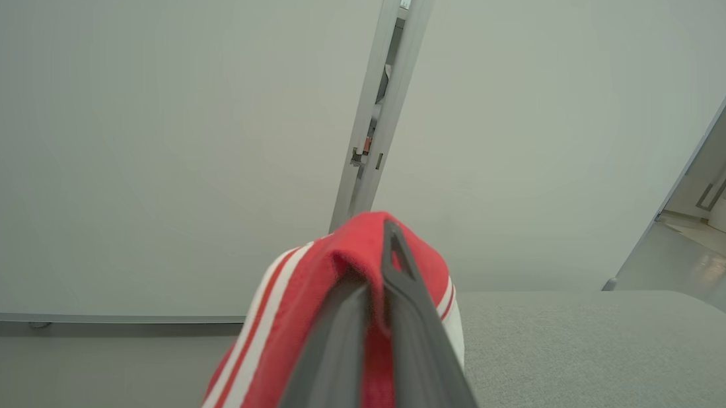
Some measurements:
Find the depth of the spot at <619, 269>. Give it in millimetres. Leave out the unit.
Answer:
1053
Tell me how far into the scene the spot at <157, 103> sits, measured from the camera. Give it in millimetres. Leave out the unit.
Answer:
520
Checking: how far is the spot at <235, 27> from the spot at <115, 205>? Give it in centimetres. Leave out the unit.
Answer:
37.6
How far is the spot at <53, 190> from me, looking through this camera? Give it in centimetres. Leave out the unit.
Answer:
53.3
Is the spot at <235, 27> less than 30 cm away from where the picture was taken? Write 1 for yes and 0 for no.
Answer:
0
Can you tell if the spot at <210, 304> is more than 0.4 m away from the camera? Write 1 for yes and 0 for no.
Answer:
1
